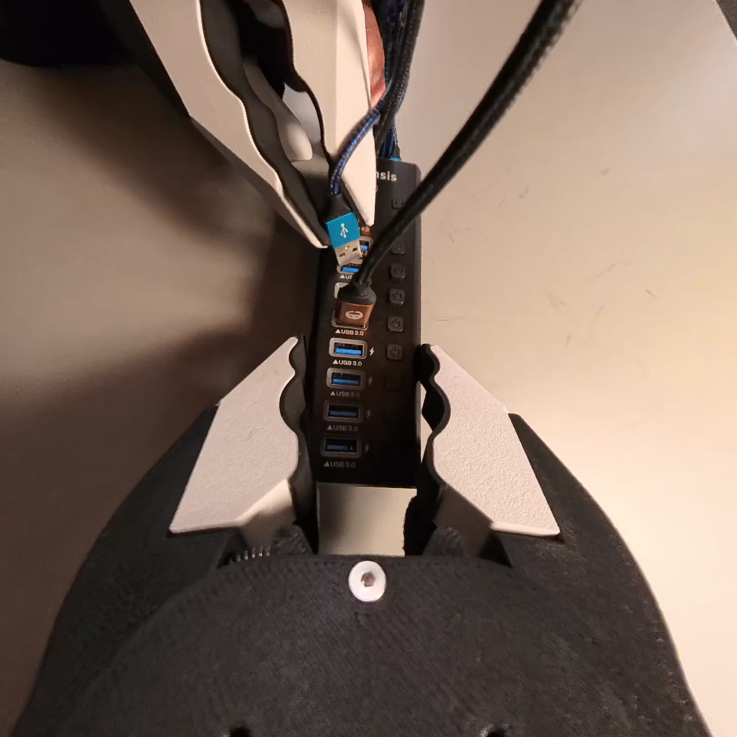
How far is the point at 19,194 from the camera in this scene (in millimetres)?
189

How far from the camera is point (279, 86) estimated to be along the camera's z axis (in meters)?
0.151

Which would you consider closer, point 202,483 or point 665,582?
point 202,483

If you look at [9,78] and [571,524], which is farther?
[9,78]

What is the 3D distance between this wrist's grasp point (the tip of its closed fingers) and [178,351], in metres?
0.109

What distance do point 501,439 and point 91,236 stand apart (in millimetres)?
248

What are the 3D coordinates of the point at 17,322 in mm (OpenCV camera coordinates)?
(-197, -26, 173)

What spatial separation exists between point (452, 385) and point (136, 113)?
0.892ft

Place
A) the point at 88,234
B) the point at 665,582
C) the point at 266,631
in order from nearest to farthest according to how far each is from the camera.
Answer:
1. the point at 266,631
2. the point at 665,582
3. the point at 88,234

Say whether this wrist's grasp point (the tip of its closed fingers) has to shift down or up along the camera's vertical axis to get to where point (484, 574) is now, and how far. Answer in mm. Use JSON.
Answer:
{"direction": "down", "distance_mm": 48}

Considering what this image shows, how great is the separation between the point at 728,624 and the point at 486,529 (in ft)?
0.717

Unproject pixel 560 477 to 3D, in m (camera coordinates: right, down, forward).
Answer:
(0.046, 0.026, 0.074)

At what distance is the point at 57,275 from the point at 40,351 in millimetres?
45

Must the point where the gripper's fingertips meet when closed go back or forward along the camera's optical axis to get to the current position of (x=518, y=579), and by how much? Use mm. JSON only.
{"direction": "back", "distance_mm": 102}

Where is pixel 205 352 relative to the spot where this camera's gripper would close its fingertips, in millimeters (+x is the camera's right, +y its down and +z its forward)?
(-91, 4, 23)

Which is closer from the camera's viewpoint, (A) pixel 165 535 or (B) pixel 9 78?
(A) pixel 165 535

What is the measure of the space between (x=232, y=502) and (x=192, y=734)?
0.112 feet

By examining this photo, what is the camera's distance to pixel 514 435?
8.5 centimetres

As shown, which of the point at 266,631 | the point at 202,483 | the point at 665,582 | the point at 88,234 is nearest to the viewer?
the point at 266,631

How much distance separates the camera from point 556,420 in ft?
0.592

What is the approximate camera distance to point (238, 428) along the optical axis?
85 millimetres

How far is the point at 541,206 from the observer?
20.9cm

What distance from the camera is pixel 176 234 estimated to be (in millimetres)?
190

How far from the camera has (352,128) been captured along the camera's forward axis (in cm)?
10.4

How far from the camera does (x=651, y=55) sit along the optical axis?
0.241 meters

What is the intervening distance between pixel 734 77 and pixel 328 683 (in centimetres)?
44.4

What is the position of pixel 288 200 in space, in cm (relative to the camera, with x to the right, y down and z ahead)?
(-3.0, -6.3, 11.5)
